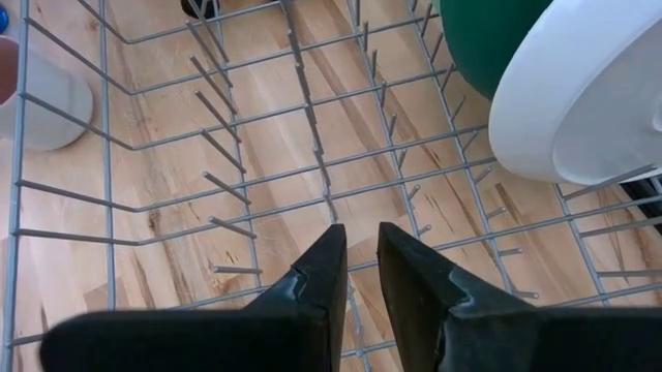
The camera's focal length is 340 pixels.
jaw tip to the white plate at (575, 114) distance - 14 cm
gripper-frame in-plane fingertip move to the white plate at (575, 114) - right by 11 cm, up by 3 cm
